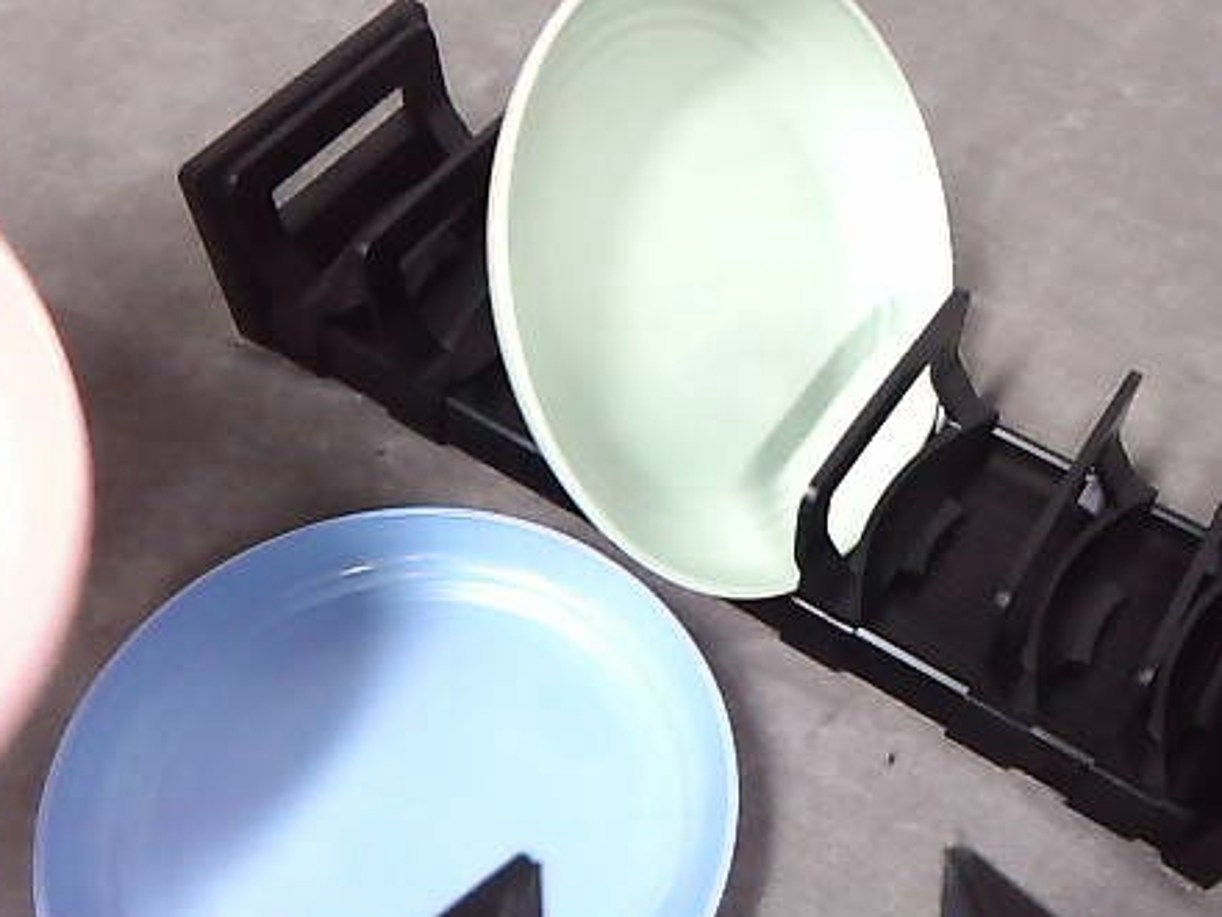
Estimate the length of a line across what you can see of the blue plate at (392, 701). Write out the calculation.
Actual size ≈ 19.7 cm
Opposite edges: (44, 799), (735, 820)
Size in pixels = √((735 − 44)² + (820 − 799)²) = 691 px
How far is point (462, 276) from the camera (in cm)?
48.8
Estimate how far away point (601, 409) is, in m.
0.37
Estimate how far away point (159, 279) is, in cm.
49.6
